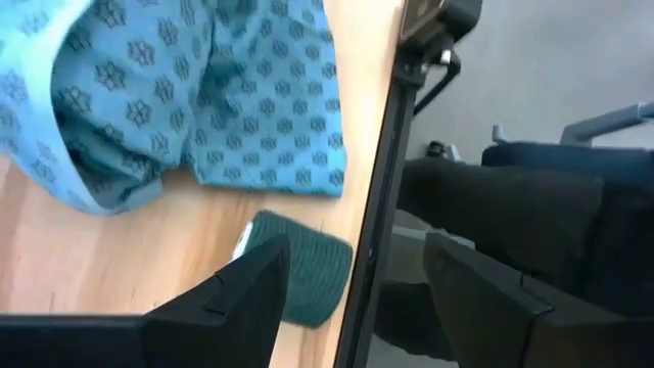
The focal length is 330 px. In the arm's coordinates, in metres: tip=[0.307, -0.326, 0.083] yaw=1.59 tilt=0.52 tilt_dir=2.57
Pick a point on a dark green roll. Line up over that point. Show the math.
Dark green roll: pixel (297, 278)
Where the gripper would land: (315, 234)
Offset right in the picture ≈ -0.010 m
Offset up in the picture ≈ -0.020 m
Picture right, in the arm's axes = (cos(yaw), sin(yaw)) = (cos(1.59), sin(1.59)) = (-0.019, 1.000)
Picture up, in the arm's axes = (-sin(yaw), cos(yaw)) = (-1.000, -0.019)
Move = offset right × picture right + offset up × picture up = -0.010 × (-0.019, 1.000) + (-0.020) × (-1.000, -0.019) = (0.020, -0.010) m
Goal = tip + move = (0.307, -0.326) + (0.020, -0.010) = (0.327, -0.336) m
Length of the move = √(0.020² + (-0.010)²) = 0.022 m
Already lined up (within 0.02 m)? 0.022 ≥ 0.02, so no
